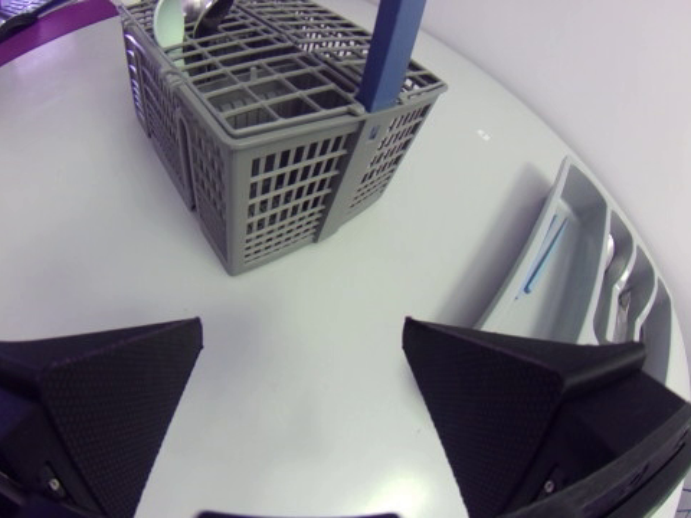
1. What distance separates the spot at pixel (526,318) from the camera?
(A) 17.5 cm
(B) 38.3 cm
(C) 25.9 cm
C
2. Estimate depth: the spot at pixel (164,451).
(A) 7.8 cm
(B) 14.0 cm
B
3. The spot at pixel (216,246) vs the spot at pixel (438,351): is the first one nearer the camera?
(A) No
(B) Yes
A
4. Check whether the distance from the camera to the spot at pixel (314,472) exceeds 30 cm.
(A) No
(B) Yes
A
